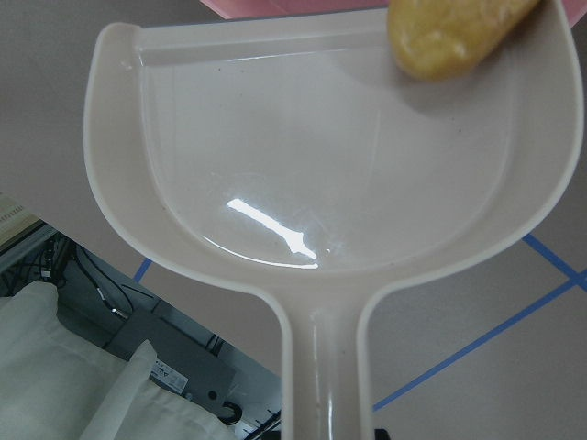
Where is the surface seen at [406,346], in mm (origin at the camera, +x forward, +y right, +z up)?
(555, 147, -162)

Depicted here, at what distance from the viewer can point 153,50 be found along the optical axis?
23.5 cm

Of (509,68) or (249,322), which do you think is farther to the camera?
(249,322)

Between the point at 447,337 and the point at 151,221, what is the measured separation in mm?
449

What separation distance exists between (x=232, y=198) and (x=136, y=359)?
0.944 metres

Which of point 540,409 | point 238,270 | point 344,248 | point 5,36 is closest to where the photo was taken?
point 238,270

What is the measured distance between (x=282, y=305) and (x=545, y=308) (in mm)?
447

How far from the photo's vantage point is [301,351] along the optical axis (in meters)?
0.145

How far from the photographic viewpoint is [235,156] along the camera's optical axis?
228 millimetres

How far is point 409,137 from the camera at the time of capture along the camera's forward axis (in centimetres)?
22.9

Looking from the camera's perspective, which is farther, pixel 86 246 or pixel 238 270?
pixel 86 246

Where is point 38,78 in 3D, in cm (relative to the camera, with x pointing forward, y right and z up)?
(48.0, -28.9, 16.3)

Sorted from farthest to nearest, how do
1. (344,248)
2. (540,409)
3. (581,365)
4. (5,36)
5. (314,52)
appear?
(540,409) → (581,365) → (5,36) → (314,52) → (344,248)

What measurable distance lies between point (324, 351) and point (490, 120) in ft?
0.502

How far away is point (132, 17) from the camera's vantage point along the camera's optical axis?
42.6 cm

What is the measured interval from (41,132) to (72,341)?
707mm

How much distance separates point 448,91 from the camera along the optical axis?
23.0 cm

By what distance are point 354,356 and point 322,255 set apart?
0.078m

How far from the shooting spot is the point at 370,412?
0.433ft

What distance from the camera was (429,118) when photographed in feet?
0.755

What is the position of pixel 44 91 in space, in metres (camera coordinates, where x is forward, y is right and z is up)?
(0.486, -0.285, 0.150)

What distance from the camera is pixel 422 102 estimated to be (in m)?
0.232

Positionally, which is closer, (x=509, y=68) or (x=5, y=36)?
(x=509, y=68)
